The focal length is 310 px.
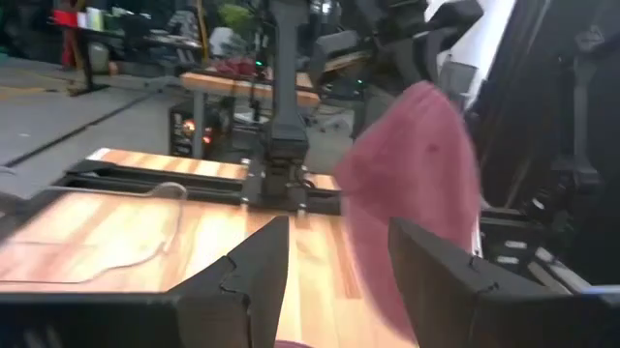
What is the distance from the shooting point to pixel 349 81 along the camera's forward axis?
1.044 ft

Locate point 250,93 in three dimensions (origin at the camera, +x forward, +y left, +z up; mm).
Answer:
(1729, 339, 463)

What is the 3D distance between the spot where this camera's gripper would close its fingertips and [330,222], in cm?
49.7

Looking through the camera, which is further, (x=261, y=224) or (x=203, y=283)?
(x=261, y=224)

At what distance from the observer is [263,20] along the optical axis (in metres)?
0.562

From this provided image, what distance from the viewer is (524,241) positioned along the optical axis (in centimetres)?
68.3

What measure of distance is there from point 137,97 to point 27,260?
14.321ft

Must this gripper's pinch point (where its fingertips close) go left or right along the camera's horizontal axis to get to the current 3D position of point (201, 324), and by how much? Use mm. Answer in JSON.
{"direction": "left", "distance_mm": 24}

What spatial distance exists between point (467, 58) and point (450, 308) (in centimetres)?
446.3

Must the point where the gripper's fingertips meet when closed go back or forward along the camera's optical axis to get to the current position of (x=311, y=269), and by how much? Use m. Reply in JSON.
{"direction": "forward", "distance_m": 0.364}

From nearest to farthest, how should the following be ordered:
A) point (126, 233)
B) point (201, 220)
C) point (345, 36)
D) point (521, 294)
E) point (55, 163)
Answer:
point (521, 294), point (345, 36), point (126, 233), point (201, 220), point (55, 163)

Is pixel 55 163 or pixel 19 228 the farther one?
pixel 55 163

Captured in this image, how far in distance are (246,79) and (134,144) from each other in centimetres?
160.4

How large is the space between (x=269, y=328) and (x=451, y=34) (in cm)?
33.9

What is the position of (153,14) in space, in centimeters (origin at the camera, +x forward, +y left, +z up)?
(395.2, 201.5, 206.8)

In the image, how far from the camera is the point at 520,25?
1.637 feet

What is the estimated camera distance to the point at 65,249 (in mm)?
425

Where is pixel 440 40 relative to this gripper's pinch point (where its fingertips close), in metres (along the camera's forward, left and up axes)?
(0.181, -0.109, 0.147)

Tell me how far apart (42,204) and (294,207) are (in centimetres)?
41.4

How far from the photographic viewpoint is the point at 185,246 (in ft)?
1.548

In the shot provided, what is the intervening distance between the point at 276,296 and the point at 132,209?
1.779ft

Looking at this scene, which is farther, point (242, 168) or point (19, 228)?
point (242, 168)

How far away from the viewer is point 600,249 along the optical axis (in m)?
1.930

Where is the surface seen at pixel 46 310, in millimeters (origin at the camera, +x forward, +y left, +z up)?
(35, 30, -15)

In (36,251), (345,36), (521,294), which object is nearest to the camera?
(521,294)

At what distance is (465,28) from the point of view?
12.44 inches

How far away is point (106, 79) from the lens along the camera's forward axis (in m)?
4.326
